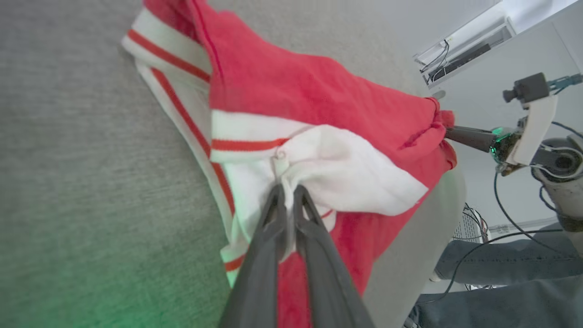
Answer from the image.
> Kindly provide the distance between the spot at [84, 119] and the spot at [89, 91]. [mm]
13
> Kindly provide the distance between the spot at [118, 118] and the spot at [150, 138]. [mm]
15
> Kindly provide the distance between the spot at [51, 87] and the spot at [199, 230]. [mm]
84
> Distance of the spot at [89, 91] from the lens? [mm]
94
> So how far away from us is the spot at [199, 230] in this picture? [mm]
102
